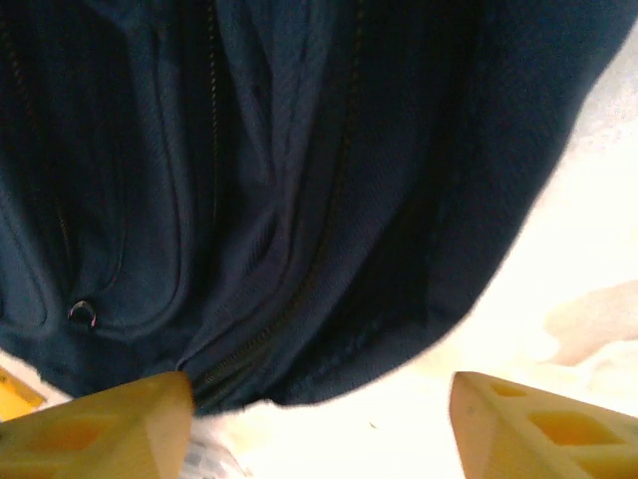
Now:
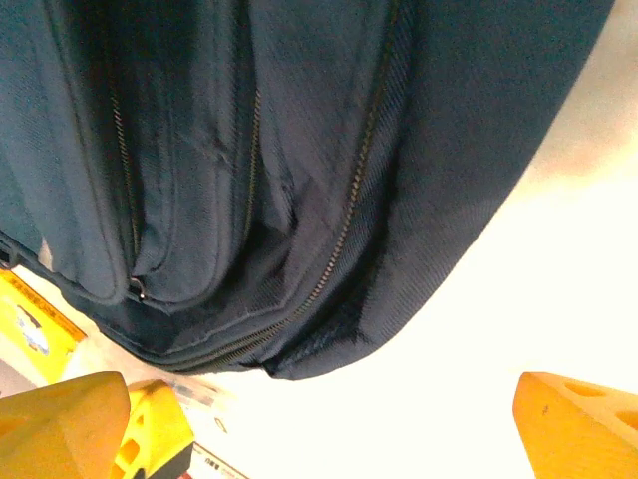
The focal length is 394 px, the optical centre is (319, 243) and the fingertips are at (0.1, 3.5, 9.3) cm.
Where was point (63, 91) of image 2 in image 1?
out of view
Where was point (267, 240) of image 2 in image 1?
[248, 207]
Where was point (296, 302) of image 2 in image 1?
[290, 279]
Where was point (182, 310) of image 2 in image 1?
[147, 335]
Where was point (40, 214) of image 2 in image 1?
out of view
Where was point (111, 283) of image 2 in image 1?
[39, 304]
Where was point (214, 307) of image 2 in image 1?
[188, 326]
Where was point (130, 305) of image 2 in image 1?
[79, 342]
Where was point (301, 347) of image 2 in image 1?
[324, 356]
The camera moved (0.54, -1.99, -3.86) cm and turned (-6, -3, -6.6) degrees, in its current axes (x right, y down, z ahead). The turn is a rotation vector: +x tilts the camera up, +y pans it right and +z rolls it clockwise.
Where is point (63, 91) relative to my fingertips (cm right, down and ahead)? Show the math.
In image 1: out of view, so can't triangulate
Estimated depth ≈ 10.4 cm
Right of the camera ≈ -6.9 cm
Down from the camera ≈ -4.1 cm
Offset = (right, down, depth) − fingertips = (-6.9, -4.1, 10.4) − (0.1, 3.5, 9.3) = (-7.0, -7.6, 1.1) cm
Between the fingers? no
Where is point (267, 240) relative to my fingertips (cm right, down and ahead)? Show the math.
In image 1: (248, 207)
Lens distortion: small
With the camera's turn undone = (248, 207) rotated by (6, 3, 6.6) degrees = (275, 159)
Disparity in y = 159 − 240 = -81 px
Pixels from centre = 159 − 243 = -84 px
Depth = (focal length × move down − pixels from centre × move ahead) ÷ disparity = (394 × (-1.99) − (-84) × (-3.86)) ÷ (-81) = (-784.06 − 324.24) ÷ (-81) = -1108.3 ÷ (-81) = 13.7 cm
Right of the camera = (x − centre x) × depth ÷ focal length = (267 − 319) × 13.7 ÷ 394 = -1.8 cm
Down from the camera = (y − centre y) × depth ÷ focal length = (240 − 243) × 13.7 ÷ 394 = -0.1 cm
Offset = (right, down, depth) − fingertips = (-1.8, -0.1, 13.7) − (0.1, 3.5, 9.3) = (-1.9, -3.6, 4.4) cm
Between the fingers? no
